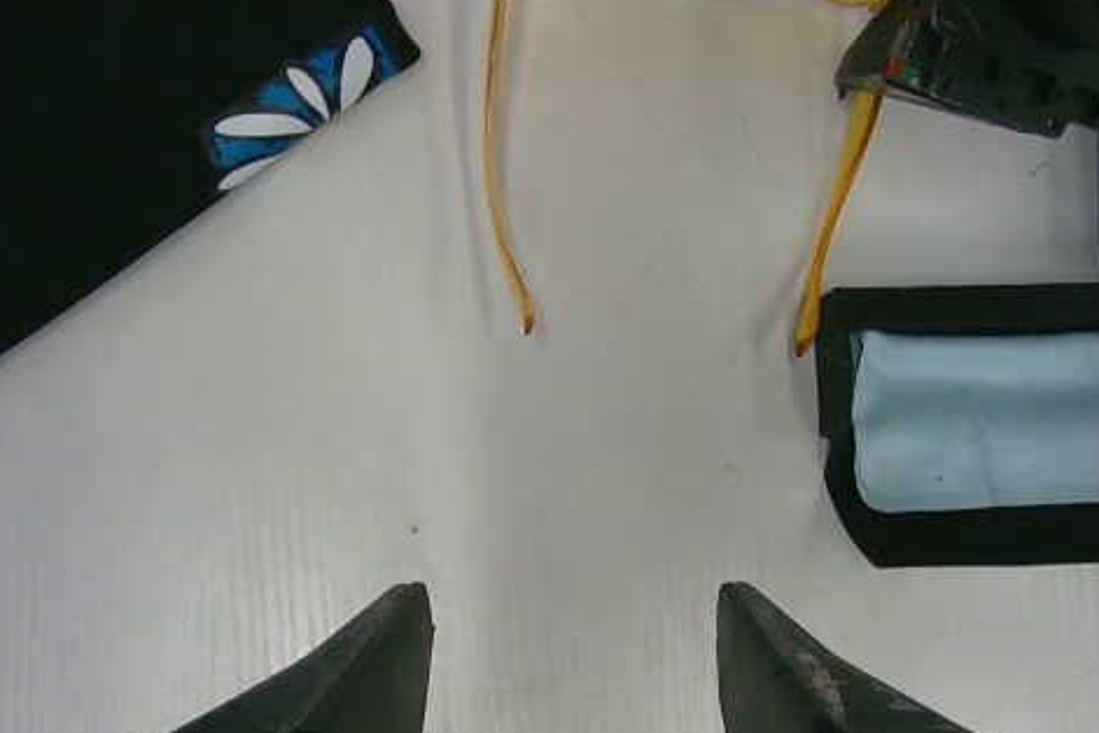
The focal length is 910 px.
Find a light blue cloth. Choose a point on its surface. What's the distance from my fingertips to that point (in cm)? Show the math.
Where the fingertips would meet: at (569, 604), depth ≈ 14.9 cm
Light blue cloth: at (971, 423), depth ≈ 33.5 cm
Forward = object depth - fingertip depth = 33.5 - 14.9 = 18.6 cm
Right of the fingertips ≈ 14.6 cm
Down from the fingertips ≈ -4.2 cm
Distance = √(forward² + right² + down²) = √(18.6² + 14.6² + (-4.2)²) = 24.0 cm
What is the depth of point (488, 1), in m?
0.34
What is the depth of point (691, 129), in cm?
34.4
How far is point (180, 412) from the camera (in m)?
0.31
